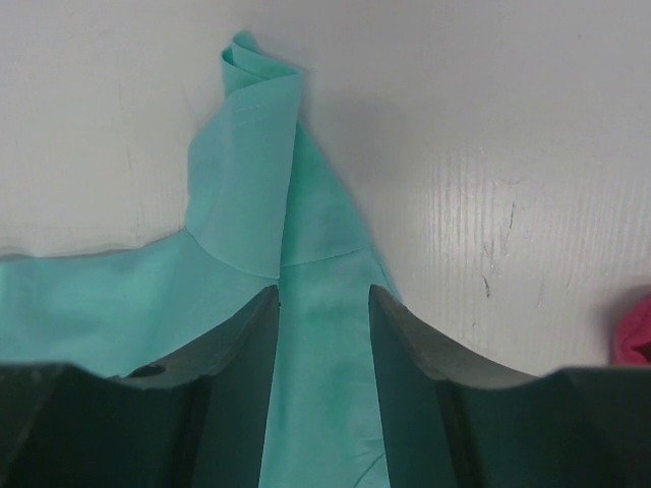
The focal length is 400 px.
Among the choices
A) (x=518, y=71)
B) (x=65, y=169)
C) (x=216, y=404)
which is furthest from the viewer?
(x=65, y=169)

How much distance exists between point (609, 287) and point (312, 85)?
198 mm

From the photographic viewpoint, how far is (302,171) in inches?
8.66

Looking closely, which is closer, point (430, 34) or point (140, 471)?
point (140, 471)

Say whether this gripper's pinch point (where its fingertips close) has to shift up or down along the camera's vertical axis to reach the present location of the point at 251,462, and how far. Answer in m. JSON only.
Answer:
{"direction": "down", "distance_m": 0.041}

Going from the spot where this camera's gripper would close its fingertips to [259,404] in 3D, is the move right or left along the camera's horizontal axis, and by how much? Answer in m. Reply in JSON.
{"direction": "left", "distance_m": 0.019}

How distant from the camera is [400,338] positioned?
99mm

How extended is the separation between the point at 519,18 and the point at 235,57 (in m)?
0.142

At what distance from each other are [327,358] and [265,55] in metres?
0.177

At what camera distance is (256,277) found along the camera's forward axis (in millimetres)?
222

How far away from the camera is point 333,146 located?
0.221 meters

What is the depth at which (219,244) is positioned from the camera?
0.718 ft

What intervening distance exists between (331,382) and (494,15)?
219 millimetres

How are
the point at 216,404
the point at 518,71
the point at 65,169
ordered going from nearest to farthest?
the point at 216,404, the point at 518,71, the point at 65,169

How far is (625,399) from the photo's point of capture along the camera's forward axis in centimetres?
3.2

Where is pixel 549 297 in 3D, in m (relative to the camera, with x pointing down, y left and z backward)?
(0.027, -0.127, -0.225)

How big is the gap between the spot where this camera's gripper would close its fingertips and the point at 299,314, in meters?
0.092

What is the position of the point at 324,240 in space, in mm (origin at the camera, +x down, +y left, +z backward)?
(-5, 1, -227)

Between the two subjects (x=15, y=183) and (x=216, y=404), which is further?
(x=15, y=183)

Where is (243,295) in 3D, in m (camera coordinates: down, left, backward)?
(0.026, 0.047, -0.226)

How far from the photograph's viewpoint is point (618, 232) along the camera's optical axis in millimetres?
210

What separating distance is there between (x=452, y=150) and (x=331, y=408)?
0.168m

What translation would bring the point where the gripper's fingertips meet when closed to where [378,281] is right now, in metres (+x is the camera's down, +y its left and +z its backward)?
(0.001, -0.031, -0.080)

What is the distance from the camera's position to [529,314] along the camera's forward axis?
0.229 meters

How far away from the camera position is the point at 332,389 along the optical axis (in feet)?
0.802

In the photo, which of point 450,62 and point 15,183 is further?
point 15,183

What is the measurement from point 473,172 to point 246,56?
13.3 centimetres
